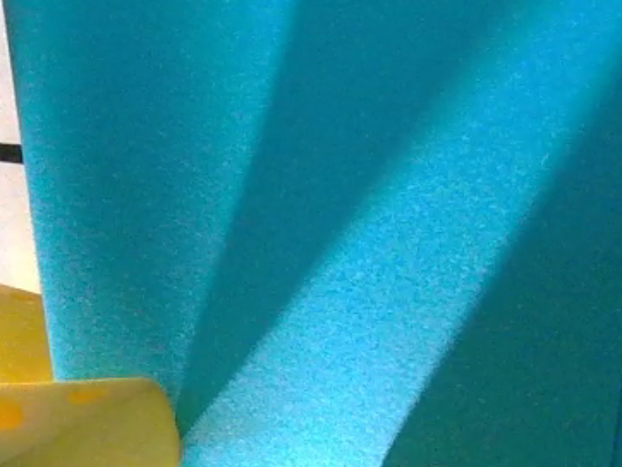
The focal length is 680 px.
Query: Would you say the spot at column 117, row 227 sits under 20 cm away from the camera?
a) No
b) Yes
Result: b)
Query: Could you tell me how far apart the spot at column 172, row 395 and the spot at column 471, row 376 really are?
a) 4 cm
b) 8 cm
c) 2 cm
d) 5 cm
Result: d)
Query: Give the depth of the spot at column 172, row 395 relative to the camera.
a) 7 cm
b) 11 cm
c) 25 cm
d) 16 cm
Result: b)
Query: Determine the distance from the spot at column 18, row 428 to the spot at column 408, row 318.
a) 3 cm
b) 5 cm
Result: b)
